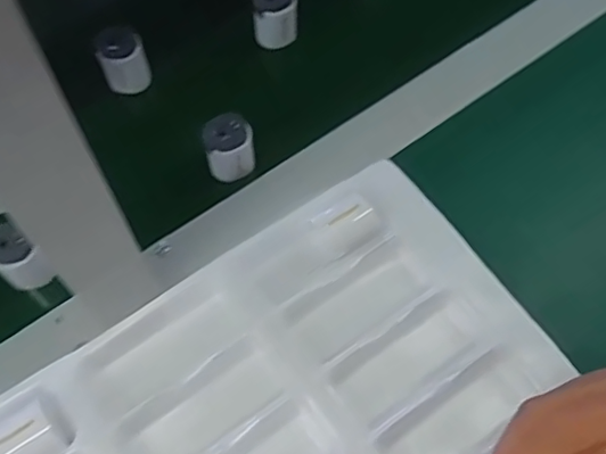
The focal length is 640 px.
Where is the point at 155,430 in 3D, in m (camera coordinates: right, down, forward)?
(-0.081, 0.111, 0.346)

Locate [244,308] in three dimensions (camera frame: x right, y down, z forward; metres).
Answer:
(-0.035, 0.049, 0.376)

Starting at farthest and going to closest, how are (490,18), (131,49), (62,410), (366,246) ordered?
(490,18), (131,49), (366,246), (62,410)

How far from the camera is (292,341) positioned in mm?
367

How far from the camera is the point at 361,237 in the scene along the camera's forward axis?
0.39 meters

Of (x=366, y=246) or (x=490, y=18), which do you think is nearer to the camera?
(x=366, y=246)

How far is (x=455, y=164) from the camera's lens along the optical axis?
0.85 metres

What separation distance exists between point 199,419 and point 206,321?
5.6cm

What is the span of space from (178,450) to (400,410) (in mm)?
122

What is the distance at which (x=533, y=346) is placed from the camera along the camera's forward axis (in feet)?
1.19

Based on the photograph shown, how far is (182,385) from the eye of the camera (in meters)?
0.36

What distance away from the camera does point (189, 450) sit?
1.126 feet

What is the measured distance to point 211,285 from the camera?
1.258ft

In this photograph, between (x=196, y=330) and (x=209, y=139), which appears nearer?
(x=196, y=330)

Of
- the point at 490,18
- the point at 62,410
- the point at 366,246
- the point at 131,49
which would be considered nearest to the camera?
the point at 62,410

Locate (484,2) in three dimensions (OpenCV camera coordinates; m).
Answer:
(0.258, -0.318, 0.915)

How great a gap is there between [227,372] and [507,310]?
0.545 ft

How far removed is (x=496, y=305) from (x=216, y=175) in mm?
201

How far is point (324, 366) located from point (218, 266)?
0.09m

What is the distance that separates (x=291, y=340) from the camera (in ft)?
1.20

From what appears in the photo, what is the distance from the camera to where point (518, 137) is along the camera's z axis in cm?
77.5

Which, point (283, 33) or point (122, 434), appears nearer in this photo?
point (122, 434)

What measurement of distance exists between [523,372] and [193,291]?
0.20m
